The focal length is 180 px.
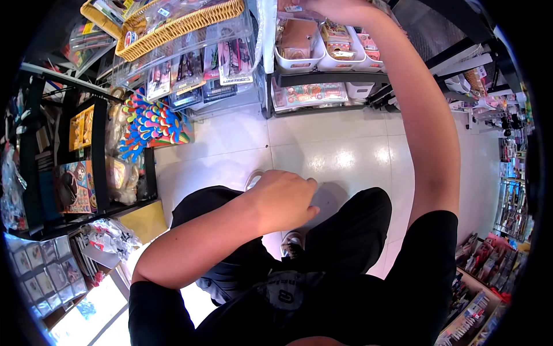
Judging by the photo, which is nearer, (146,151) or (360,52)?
(360,52)

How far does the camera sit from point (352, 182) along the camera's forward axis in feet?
2.545

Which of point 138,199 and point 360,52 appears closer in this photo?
point 360,52

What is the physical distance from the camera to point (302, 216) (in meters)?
0.237

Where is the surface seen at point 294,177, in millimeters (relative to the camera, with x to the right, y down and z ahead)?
(38, 3, 267)

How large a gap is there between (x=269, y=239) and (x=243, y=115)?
0.576 m

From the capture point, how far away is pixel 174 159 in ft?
2.495

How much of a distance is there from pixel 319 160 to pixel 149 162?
78.6cm

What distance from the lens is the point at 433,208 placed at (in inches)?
6.29

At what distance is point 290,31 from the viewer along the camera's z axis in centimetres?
23.3

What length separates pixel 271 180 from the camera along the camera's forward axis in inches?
9.64

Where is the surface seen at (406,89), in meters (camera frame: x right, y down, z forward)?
(0.179, -0.112, 0.158)

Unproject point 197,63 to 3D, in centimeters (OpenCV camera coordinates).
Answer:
(-16.9, -26.2, 33.2)

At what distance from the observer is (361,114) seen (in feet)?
2.412

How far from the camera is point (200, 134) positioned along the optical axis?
0.752m

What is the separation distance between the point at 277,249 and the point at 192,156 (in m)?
0.578

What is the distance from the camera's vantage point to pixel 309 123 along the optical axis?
744 mm

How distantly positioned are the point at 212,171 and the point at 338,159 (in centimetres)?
58.0

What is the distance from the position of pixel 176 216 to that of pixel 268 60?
31.7cm

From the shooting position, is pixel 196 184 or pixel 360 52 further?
pixel 196 184

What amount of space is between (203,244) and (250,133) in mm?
617
